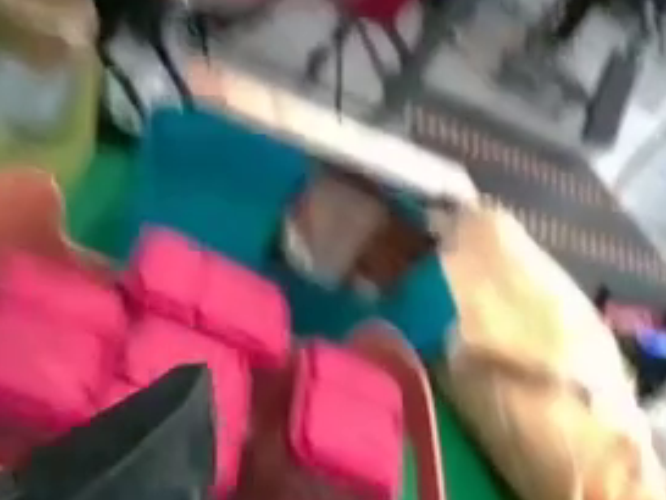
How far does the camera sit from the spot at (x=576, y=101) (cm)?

496.6 cm

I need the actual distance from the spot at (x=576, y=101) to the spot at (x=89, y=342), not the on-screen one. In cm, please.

508.3 cm

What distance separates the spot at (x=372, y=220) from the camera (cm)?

40.9 cm

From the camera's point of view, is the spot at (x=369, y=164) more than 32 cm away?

yes

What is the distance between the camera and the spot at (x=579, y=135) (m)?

4.755 m

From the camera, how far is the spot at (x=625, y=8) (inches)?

179.5 in

